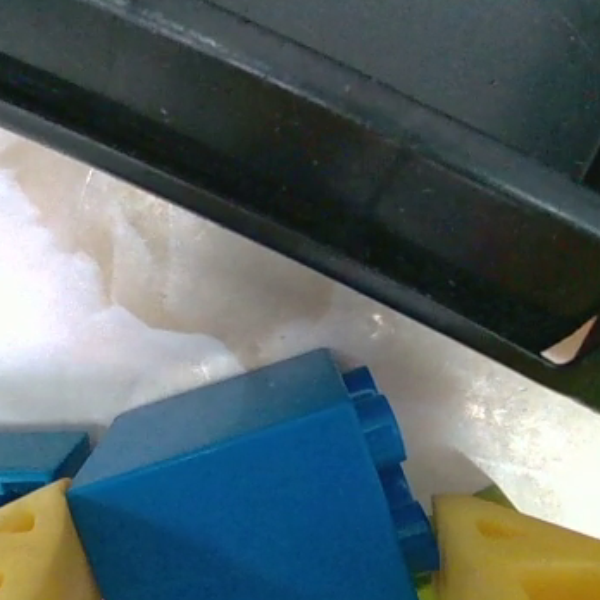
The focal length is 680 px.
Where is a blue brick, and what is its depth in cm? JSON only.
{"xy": [238, 504], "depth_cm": 8.4}
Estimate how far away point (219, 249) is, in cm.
11.4
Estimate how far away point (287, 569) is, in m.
0.084
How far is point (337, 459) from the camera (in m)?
0.083
